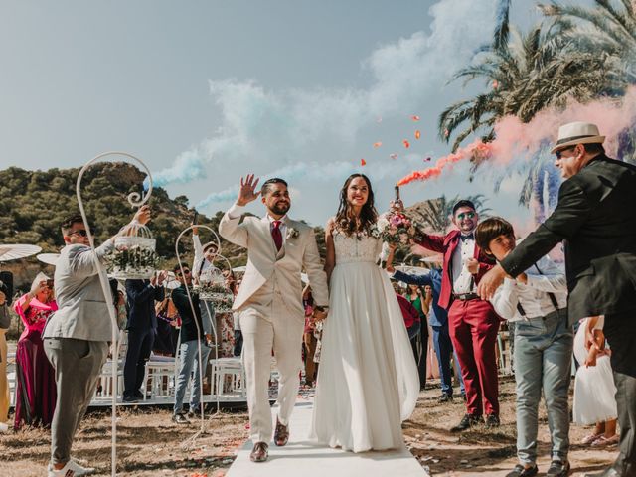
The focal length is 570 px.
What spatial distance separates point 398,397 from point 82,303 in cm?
301

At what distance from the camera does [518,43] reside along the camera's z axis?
2803 centimetres

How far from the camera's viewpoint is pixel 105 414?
981cm

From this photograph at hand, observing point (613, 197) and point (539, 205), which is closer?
point (613, 197)

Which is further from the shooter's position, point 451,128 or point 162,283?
point 451,128

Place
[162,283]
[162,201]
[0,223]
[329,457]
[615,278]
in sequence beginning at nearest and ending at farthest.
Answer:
[615,278] → [329,457] → [162,283] → [0,223] → [162,201]

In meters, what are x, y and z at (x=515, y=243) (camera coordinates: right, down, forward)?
(1.66, 0.05, 4.81)

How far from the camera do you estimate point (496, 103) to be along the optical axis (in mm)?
28172

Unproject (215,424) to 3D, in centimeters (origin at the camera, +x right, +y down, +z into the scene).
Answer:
(-153, 278, 851)

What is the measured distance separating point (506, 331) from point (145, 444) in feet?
37.5

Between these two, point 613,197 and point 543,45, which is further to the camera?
point 543,45

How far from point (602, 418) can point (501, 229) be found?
2.29 metres

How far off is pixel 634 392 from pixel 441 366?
632 centimetres

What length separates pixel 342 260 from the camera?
223 inches

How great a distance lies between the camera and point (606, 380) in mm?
5535

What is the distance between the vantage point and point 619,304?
335 centimetres

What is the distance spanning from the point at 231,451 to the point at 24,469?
2083 millimetres

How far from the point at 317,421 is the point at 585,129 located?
3479 mm

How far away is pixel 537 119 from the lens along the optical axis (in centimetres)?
2533

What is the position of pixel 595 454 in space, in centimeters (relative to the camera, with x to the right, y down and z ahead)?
(248, 193, 511)

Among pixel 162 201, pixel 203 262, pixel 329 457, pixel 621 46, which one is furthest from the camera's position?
pixel 162 201

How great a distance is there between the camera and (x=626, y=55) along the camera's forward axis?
22.7 meters

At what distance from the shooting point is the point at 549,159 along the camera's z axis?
2705cm
